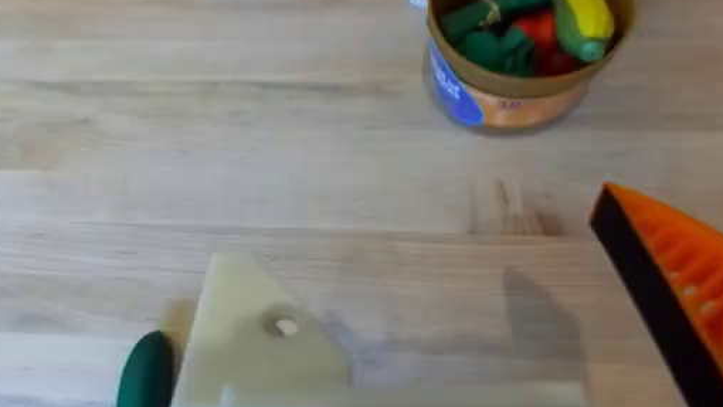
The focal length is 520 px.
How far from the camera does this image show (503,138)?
1.513 ft

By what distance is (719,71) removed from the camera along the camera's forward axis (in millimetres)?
479

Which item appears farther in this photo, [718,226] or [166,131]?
[166,131]

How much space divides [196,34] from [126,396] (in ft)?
1.182

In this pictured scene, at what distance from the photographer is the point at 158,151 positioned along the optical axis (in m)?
0.476

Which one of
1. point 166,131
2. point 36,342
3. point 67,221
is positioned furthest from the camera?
point 166,131

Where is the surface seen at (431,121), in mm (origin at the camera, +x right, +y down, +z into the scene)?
(64, -75, 473)

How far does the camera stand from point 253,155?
468mm

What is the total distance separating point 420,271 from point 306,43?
0.865 feet

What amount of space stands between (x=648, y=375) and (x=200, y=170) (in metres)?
0.392

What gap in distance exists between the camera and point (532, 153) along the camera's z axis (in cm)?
45.3

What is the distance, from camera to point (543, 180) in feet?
1.447

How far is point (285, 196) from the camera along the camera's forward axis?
0.449m

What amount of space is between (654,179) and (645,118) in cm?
6.2

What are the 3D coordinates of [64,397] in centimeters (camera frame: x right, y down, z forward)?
(-22.5, 14.7, 38.5)

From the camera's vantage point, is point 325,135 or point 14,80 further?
point 14,80

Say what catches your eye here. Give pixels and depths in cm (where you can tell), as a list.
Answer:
- bucket (530, 37): 41.4 cm
- plain white holder (261, 359)

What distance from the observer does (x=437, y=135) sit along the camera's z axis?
18.36 inches
